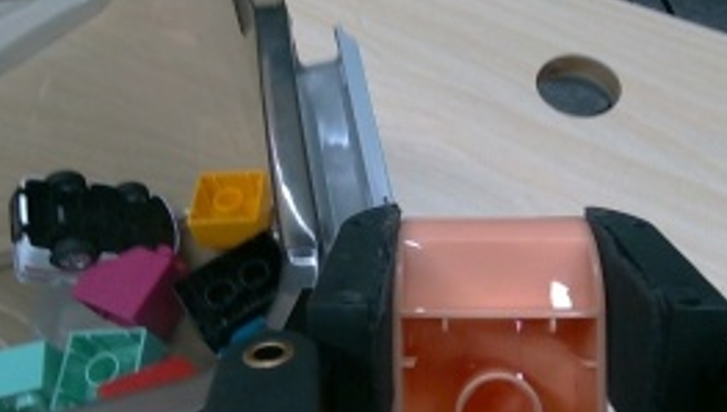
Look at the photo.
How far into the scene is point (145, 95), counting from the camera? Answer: About 27.3 centimeters.
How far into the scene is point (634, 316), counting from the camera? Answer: About 7.4 centimeters.
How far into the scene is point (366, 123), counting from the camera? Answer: About 18.6 centimeters.
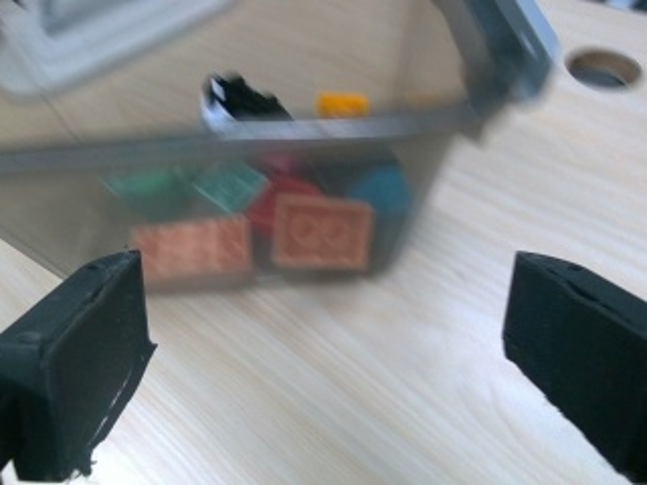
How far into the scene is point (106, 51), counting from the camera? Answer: About 37.1 centimeters.
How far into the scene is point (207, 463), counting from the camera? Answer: About 19.8 centimeters.
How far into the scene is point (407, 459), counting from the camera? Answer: About 19.9 centimeters.
